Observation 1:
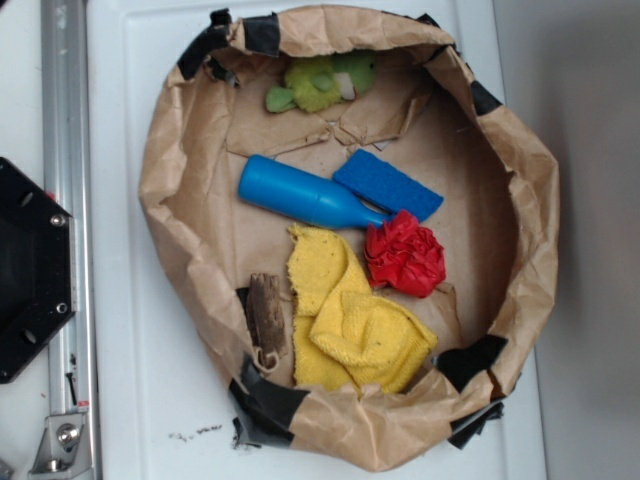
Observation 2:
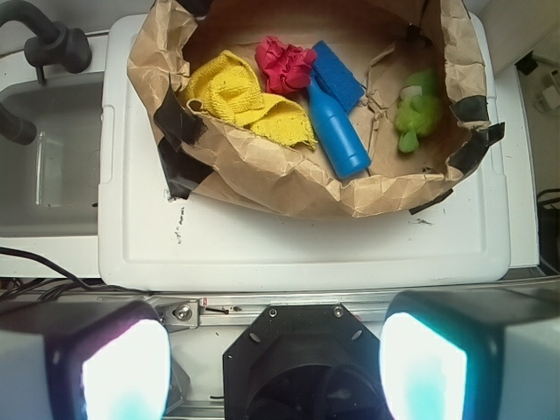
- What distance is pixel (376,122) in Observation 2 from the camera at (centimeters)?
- Around 30.7 cm
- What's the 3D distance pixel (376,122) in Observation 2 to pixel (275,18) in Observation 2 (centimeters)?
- Around 15.4 cm
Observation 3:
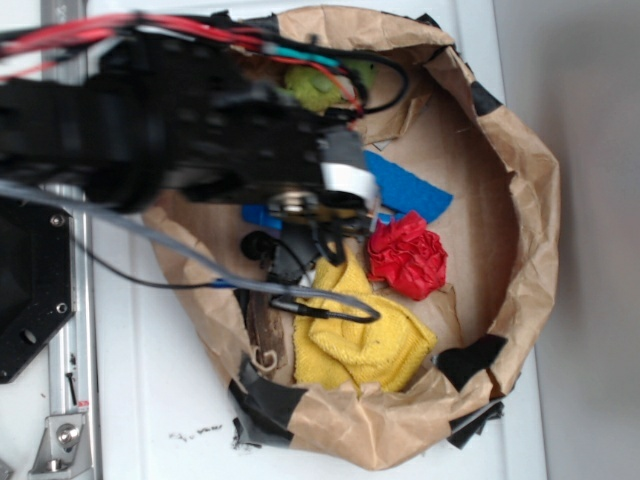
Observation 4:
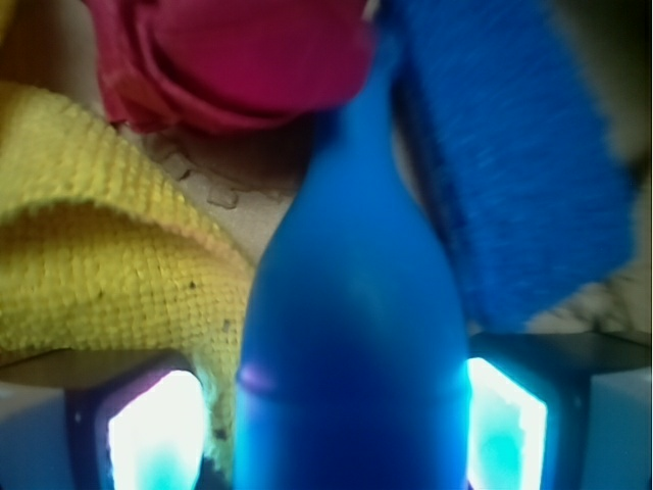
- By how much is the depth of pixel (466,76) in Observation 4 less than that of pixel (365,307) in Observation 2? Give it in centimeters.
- 21.8 cm
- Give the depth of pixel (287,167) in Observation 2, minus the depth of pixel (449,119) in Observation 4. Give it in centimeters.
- 10.3 cm
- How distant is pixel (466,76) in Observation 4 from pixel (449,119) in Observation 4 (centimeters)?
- Around 1.1 cm
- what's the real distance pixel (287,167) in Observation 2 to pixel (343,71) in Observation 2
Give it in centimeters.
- Around 17.6 cm
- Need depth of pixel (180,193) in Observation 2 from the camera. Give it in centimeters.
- Around 29.6 cm
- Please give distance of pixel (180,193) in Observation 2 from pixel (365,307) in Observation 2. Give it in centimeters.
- Around 22.1 cm
